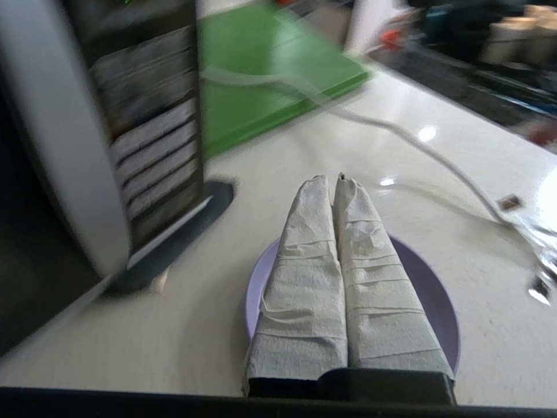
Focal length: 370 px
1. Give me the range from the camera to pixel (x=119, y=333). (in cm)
~33.6 cm
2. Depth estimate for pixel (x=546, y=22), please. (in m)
~0.893 m
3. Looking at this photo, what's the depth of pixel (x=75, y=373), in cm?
~31.0 cm
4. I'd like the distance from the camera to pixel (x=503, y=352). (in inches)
~14.0 in
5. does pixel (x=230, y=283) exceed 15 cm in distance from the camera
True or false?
true
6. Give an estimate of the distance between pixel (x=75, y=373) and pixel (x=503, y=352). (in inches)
~15.4 in
